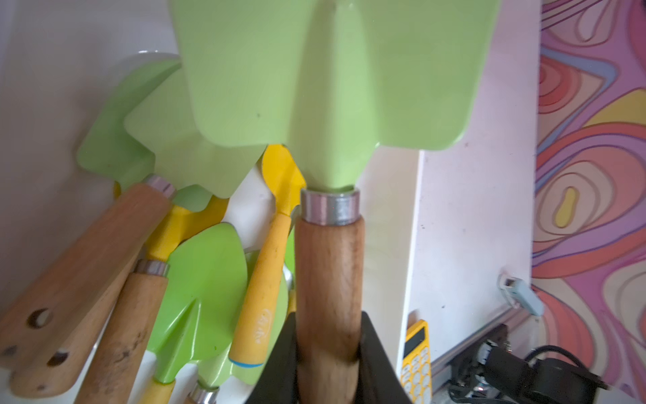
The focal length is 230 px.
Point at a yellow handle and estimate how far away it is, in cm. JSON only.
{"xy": [250, 345], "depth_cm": 14.7}
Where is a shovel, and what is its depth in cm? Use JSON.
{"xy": [337, 77], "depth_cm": 5.0}
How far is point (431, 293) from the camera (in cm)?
33.4
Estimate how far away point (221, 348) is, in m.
0.17
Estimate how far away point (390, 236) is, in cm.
21.0
